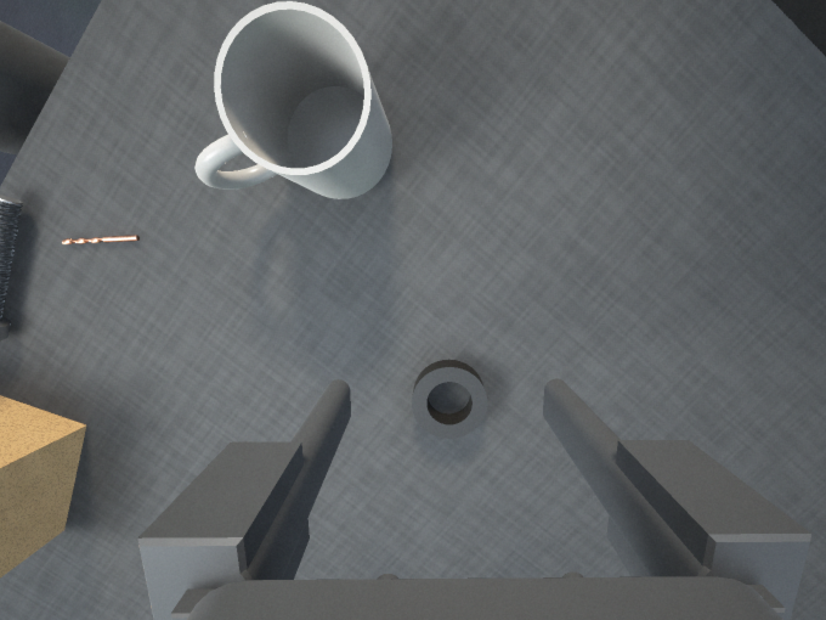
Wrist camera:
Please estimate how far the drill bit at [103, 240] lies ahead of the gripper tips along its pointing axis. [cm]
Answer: 10.9 centimetres
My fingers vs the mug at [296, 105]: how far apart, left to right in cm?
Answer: 9.2 centimetres left
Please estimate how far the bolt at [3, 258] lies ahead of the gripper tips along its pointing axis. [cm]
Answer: 10.1 centimetres
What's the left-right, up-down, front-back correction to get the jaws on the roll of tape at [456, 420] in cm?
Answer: 1.2 centimetres right, 5.4 centimetres down and 8.9 centimetres forward
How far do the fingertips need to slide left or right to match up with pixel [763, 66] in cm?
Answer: 20.2 centimetres right
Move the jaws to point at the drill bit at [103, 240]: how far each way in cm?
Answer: 23.4 centimetres left and 7.3 centimetres up
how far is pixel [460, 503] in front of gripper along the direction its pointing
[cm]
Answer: 10.0 centimetres
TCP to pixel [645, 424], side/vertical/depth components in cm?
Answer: 15.5 centimetres right, 6.3 centimetres down and 9.7 centimetres forward
